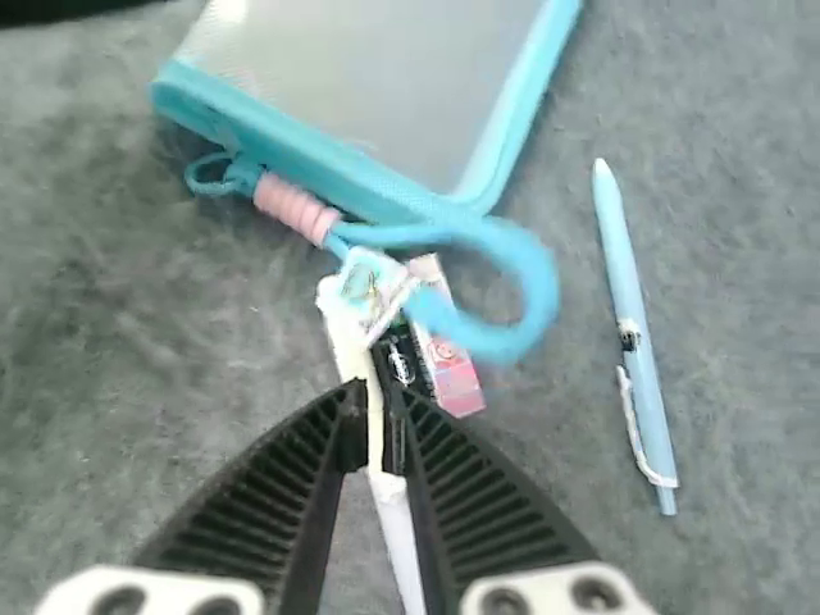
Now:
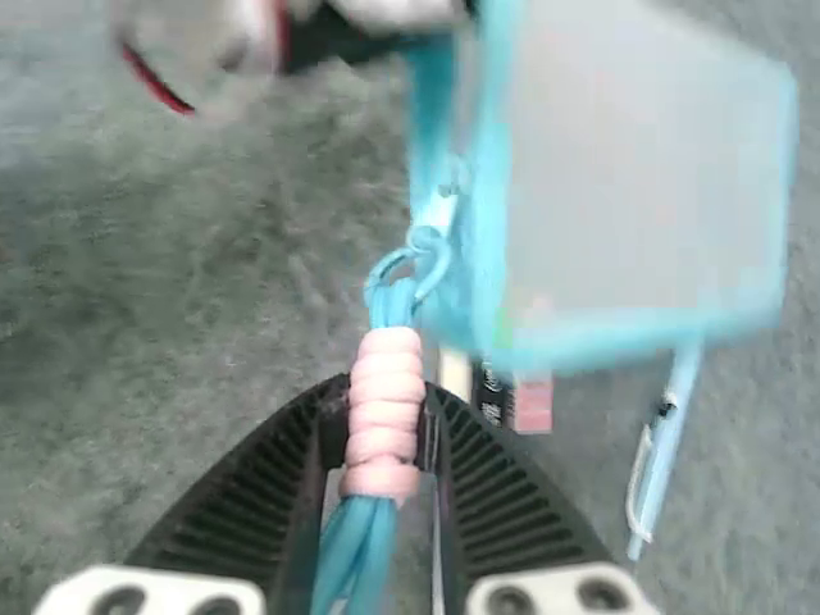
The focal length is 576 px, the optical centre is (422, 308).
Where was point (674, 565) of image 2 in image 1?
[682, 506]
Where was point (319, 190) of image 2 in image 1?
[129, 227]
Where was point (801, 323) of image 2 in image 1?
[732, 191]
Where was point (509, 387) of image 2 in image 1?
[424, 372]
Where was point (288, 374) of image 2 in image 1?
[160, 447]
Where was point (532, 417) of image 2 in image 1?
[459, 397]
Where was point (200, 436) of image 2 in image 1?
[74, 556]
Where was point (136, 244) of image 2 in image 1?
out of view
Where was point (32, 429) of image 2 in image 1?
out of view
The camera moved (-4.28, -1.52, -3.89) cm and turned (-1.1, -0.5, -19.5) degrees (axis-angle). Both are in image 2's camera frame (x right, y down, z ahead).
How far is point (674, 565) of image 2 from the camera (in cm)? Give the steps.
In image 1: (682, 506)
Lens distortion: small
Without the rotation = (682, 506) rotated by (1.1, 0.5, 19.5) degrees = (607, 570)
Shift in x = 607 - 674 = -67 px
Pixels from centre = 607 - 422 = 185 px
Depth = (focal length * move right - pixels from centre * move ahead) / shift = (576 * (-4.28) - 185 * (-3.89)) / (-67) = (-2465.28 - (-719.65)) / (-67) = -1745.63 / (-67) = 26.1 cm
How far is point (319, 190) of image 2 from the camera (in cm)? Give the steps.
In image 1: (129, 227)
Lens distortion: small
Without the rotation = (129, 227) rotated by (1.1, 0.5, 19.5) degrees = (180, 124)
Shift in x = 180 - 319 = -139 px
Pixels from centre = 180 - 422 = -242 px
Depth = (focal length * move right - pixels from centre * move ahead) / shift = (576 * (-4.28) - (-242) * (-3.89)) / (-139) = (-2465.28 - 941.38) / (-139) = -3406.66 / (-139) = 24.5 cm
